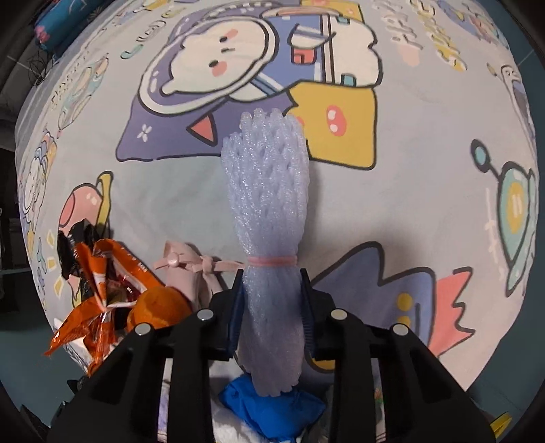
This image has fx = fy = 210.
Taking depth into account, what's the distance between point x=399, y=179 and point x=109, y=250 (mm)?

I'd say 235 mm.

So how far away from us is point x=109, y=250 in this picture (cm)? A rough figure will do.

It's 14 cm away.

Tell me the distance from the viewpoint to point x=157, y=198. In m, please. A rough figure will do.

Point x=157, y=198 sits about 0.16 m away.

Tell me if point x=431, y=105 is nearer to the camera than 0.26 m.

yes

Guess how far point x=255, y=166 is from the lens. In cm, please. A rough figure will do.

Roughly 10 cm.

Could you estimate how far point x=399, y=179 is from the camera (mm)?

Around 127 mm.

